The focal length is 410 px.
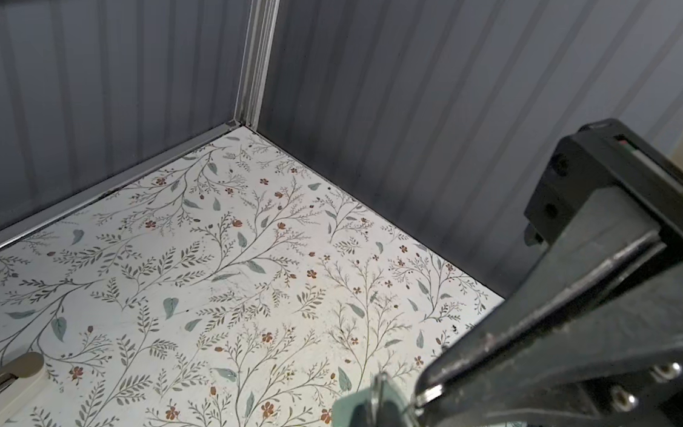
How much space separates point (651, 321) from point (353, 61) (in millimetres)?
722

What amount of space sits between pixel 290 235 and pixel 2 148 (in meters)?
0.396

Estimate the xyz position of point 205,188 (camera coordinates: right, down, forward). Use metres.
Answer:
(-0.235, -0.044, 0.738)

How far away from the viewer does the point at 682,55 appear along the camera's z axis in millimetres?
504

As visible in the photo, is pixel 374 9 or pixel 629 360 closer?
pixel 629 360

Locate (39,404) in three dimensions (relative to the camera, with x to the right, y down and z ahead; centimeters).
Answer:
(-31.3, 18.6, 46.1)

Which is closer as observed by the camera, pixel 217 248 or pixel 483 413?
pixel 483 413

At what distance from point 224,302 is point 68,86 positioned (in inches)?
13.41

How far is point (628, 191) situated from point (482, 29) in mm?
580

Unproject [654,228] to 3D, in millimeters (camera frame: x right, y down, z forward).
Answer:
(87, 4, 107)

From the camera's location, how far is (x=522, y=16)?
1.892 ft

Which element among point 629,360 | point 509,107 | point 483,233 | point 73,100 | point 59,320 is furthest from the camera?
point 483,233

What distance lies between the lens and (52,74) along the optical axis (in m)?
0.536

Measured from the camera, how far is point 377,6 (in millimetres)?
681

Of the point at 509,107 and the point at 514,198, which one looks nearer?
the point at 509,107

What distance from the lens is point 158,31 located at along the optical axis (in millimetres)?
632

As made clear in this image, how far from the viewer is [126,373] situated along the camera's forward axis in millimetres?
504

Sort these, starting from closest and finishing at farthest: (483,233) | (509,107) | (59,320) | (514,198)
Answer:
(59,320), (509,107), (514,198), (483,233)

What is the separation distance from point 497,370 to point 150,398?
493 millimetres

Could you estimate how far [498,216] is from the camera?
75.2 cm

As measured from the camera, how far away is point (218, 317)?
0.582m

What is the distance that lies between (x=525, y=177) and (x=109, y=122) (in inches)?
26.94

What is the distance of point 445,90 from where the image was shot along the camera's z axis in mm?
690
